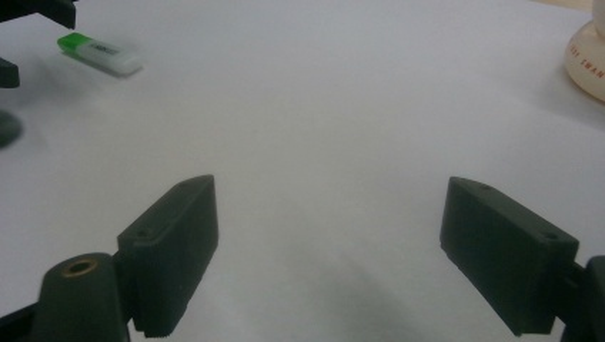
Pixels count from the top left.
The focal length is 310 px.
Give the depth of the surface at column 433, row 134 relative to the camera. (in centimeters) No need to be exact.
Its depth is about 20cm.
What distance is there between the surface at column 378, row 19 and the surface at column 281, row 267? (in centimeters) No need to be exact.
Best guess: 28cm.
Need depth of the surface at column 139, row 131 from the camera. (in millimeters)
Approximately 230mm.
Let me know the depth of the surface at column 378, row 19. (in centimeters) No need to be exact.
That's 32cm.
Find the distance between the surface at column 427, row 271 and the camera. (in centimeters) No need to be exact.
Its depth is about 14cm.
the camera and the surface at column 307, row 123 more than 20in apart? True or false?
False
